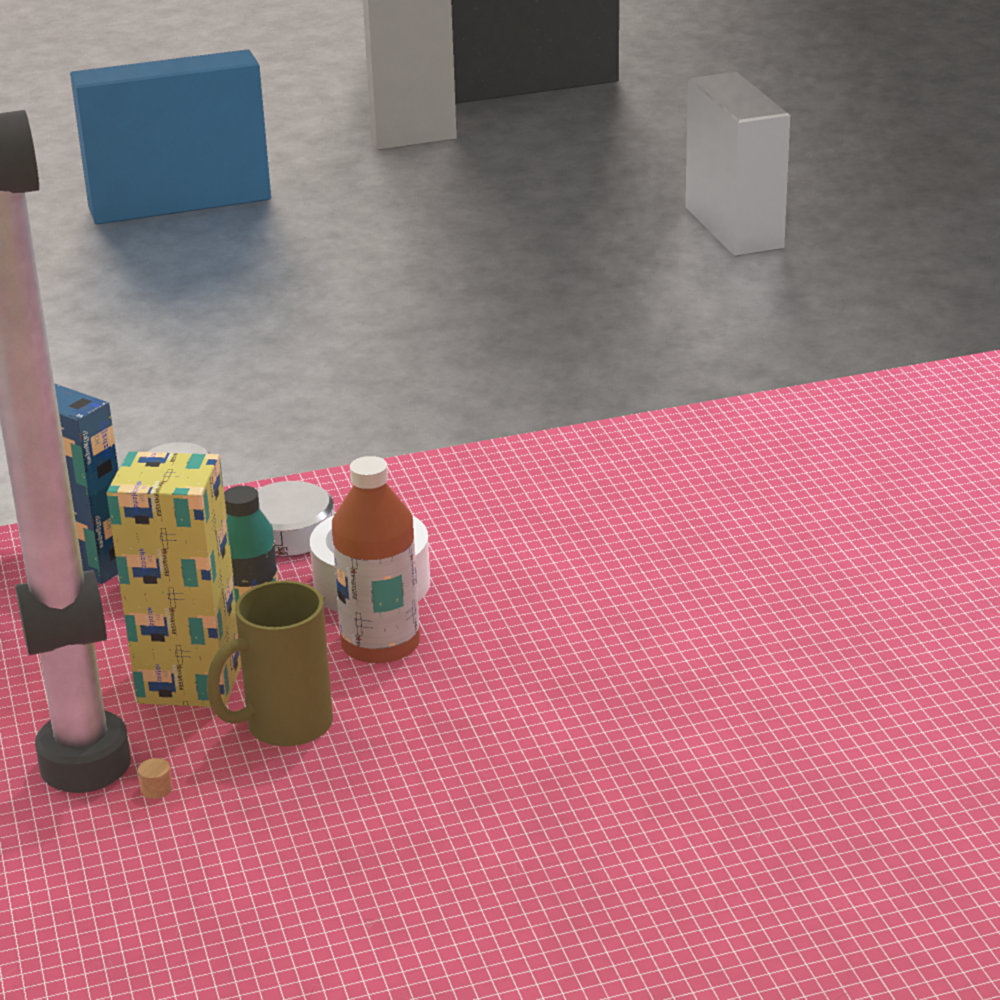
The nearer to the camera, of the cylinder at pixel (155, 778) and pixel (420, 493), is the cylinder at pixel (155, 778).
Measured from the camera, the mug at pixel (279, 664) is 1.63 m away.
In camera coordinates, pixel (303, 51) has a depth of 4.99 m.
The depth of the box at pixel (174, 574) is 1.65 m.
